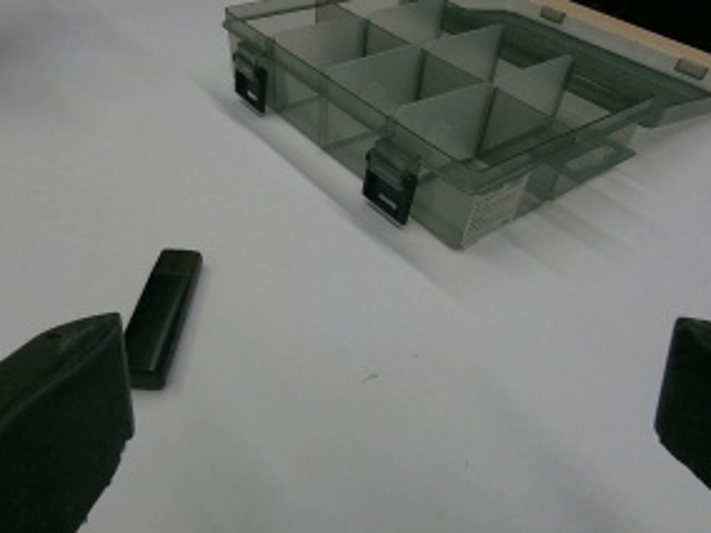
the slim black USB-stick-like bar at pixel (153, 329) measured width - 16 mm
depth to the slim black USB-stick-like bar at pixel (153, 329) - 183 mm
